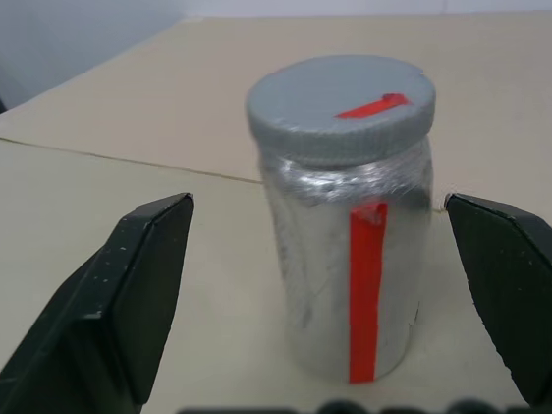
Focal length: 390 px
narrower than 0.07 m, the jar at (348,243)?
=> Yes.
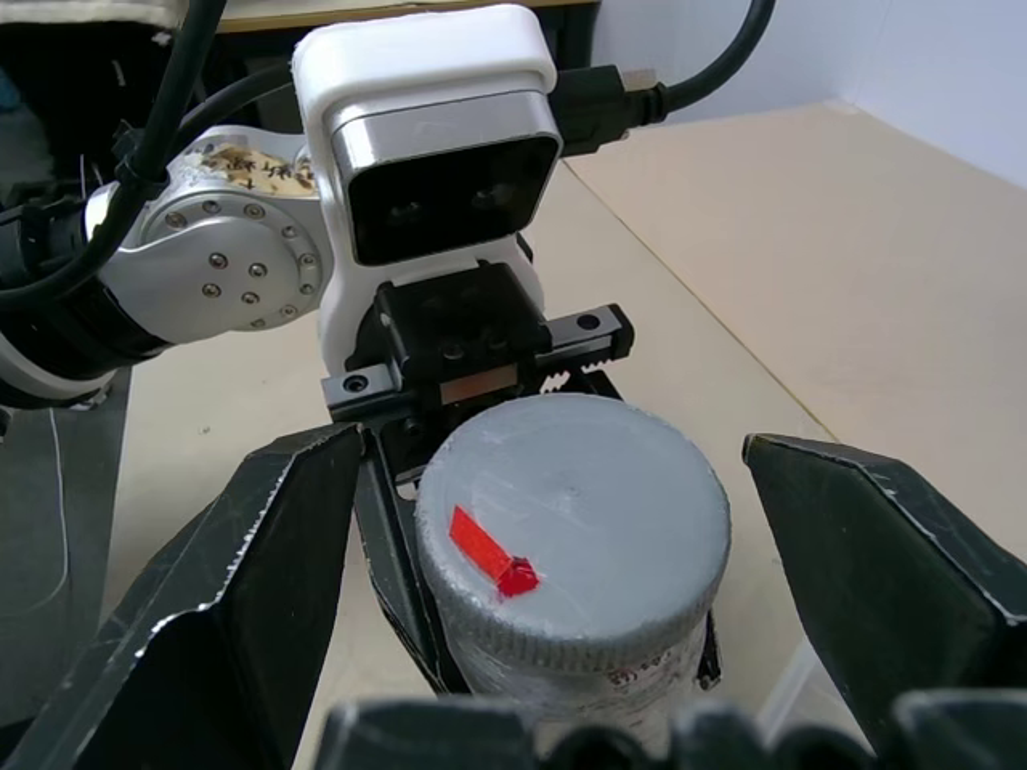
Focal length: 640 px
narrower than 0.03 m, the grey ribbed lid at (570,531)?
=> No.
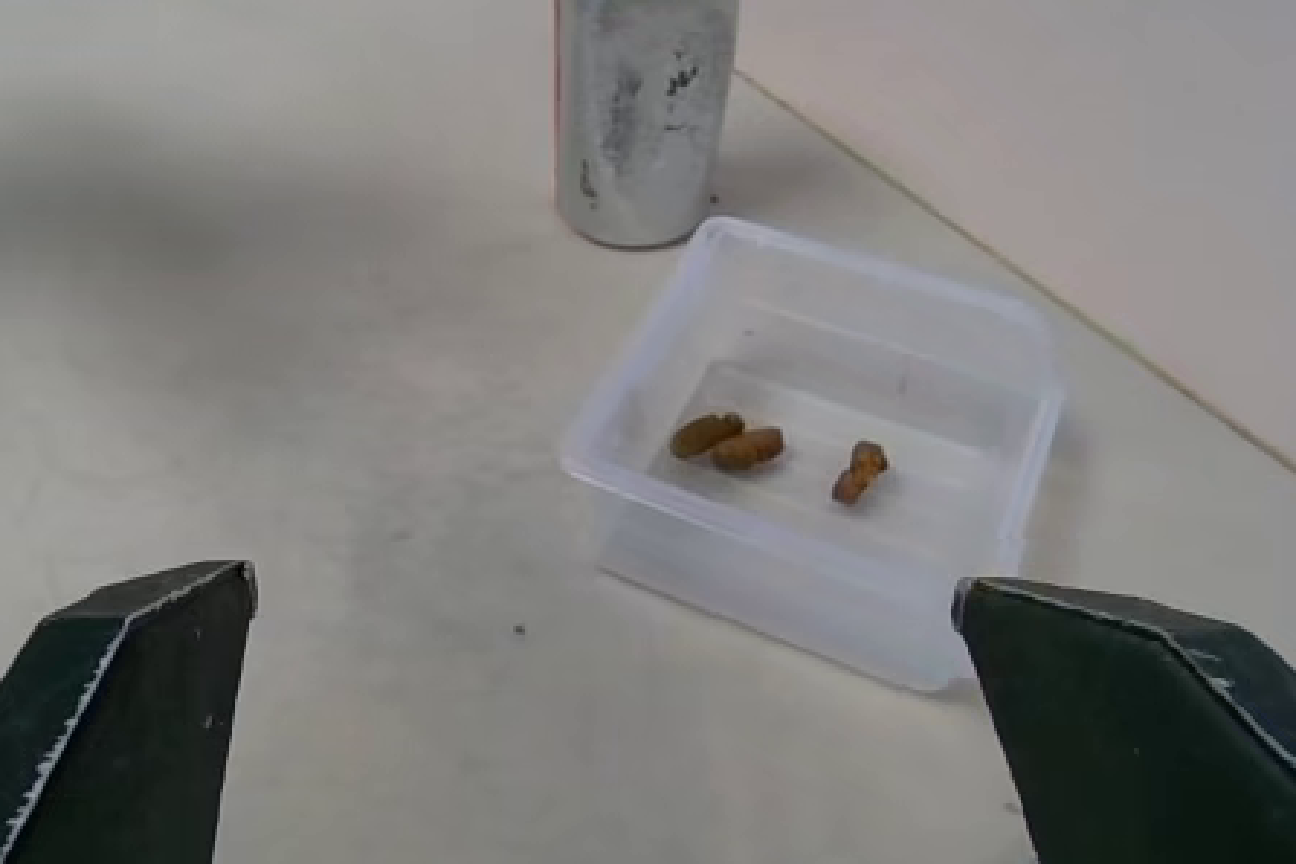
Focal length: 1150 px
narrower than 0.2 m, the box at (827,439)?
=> Yes.
